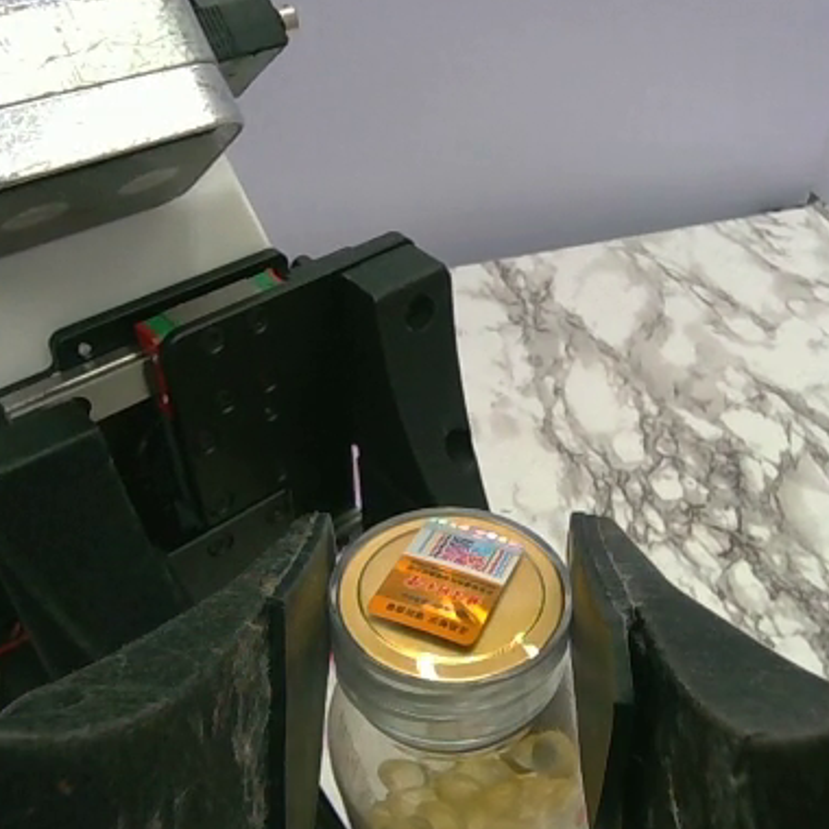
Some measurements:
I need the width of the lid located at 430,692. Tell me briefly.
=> The width of the lid located at 430,692 is 0.036 m.
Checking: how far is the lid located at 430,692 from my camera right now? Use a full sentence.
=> The lid located at 430,692 has a depth from the camera of 0.125 m.
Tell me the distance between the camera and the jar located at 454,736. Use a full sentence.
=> Along the camera's viewing axis, the jar located at 454,736 is 0.131 m out.
